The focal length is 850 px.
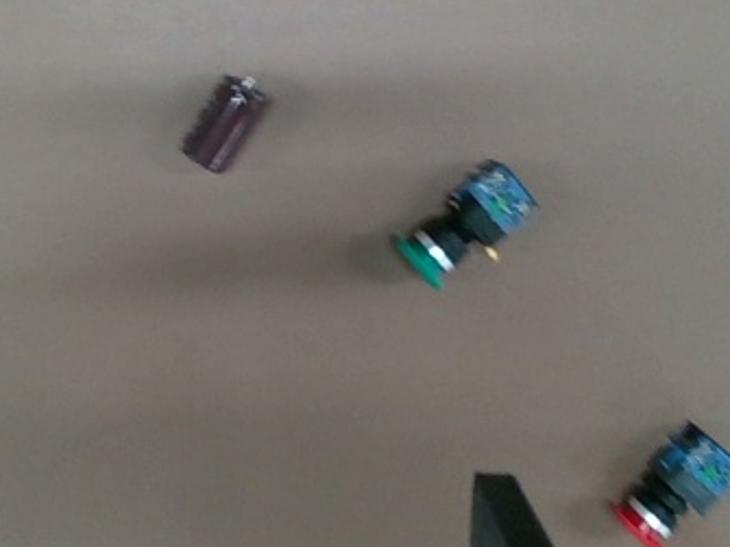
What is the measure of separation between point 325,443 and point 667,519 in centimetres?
21.8

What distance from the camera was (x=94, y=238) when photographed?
0.496 metres

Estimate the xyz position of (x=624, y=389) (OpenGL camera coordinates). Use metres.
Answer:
(0.162, -0.071, -0.559)

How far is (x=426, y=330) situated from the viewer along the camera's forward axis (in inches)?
21.04

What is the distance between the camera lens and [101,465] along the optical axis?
0.539 meters

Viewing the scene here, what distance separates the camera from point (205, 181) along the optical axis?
493mm

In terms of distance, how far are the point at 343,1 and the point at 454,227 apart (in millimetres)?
145

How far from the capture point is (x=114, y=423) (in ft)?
1.744

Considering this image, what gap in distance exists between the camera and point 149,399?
53.0cm

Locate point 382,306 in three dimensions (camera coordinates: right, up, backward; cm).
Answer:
(1.0, -1.9, -52.7)

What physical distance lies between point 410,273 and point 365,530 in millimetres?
176

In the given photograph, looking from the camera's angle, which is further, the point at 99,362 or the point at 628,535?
the point at 628,535

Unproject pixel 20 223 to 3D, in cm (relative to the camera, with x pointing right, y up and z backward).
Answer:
(-20.7, 2.9, -48.9)

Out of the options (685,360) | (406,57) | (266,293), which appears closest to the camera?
(406,57)

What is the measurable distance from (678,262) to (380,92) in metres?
0.213

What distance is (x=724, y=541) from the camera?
0.599 m

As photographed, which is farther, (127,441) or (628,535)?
(628,535)

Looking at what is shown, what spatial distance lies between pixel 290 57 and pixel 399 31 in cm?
6.5

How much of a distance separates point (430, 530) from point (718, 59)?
343mm

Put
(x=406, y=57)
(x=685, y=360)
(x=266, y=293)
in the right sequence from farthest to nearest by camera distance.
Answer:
(x=685, y=360) → (x=266, y=293) → (x=406, y=57)

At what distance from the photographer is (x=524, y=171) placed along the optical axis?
1.675ft

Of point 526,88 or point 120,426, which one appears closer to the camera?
point 526,88

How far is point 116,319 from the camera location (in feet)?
1.681
